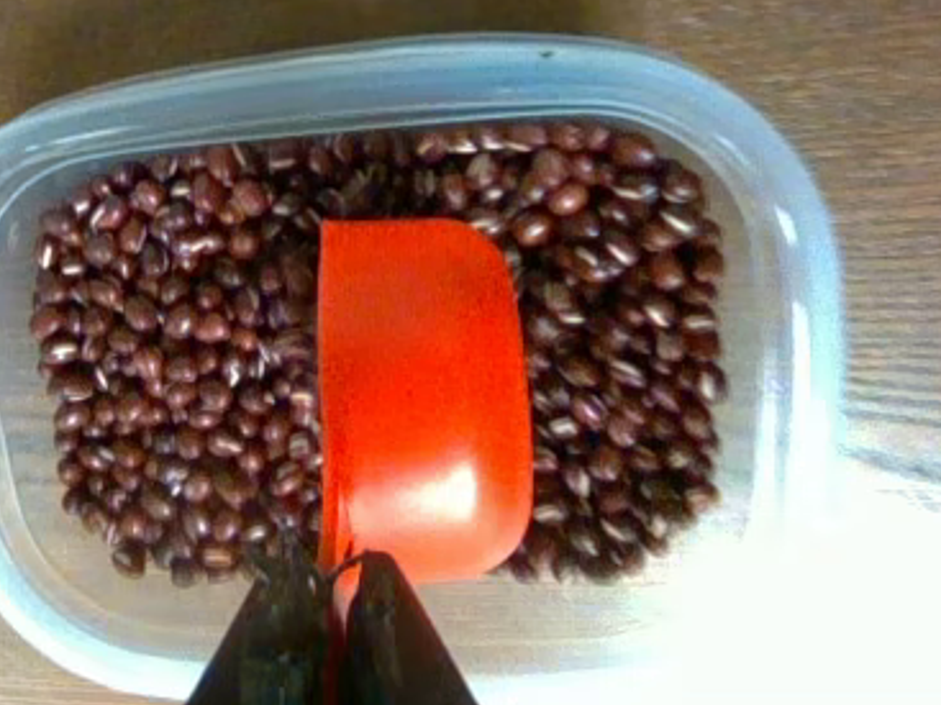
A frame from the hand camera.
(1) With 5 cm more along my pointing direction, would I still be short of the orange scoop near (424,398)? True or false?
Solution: False.
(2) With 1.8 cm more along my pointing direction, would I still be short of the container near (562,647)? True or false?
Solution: True.
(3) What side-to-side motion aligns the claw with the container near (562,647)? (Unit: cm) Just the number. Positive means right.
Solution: 4.0
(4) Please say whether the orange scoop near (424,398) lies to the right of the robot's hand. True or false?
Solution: True.
